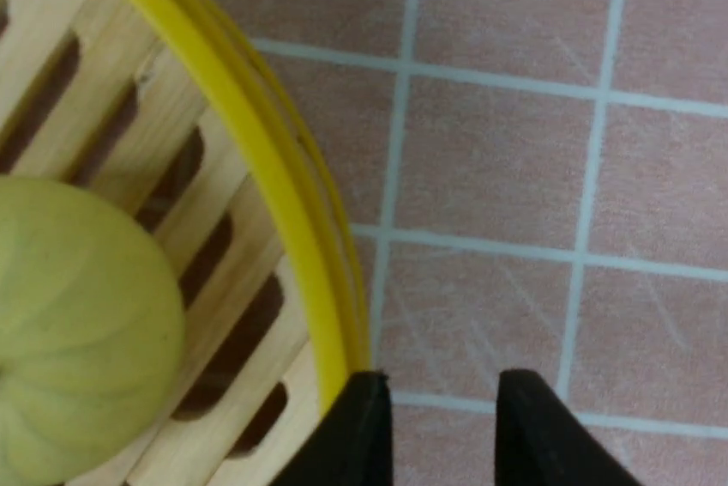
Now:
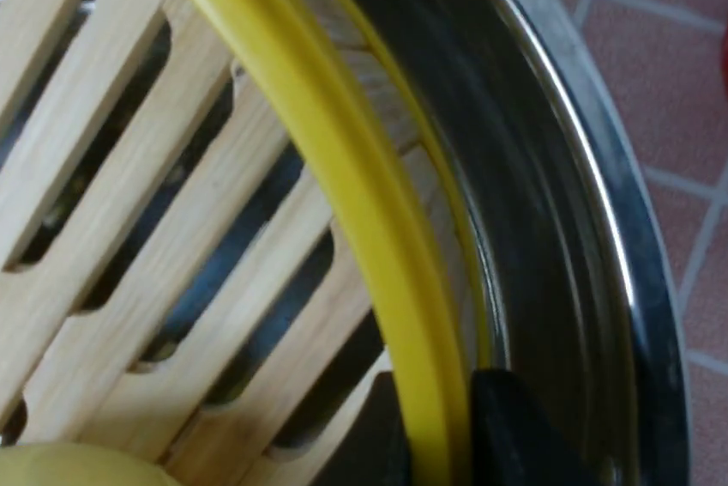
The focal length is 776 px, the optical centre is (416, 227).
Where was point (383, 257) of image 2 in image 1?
moved
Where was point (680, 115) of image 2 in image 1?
out of view
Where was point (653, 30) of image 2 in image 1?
out of view
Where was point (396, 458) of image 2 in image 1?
on the gripper
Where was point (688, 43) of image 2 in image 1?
out of view
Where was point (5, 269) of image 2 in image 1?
out of view
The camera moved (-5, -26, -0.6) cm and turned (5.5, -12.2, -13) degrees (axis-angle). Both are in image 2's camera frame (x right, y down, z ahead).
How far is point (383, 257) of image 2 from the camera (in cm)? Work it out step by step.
Same point in image 1: it moved, so can't triangulate
Depth by eye: about 8.8 cm
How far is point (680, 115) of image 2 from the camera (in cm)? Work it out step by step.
Same point in image 1: out of view, so can't triangulate
Depth by eye: about 18.8 cm
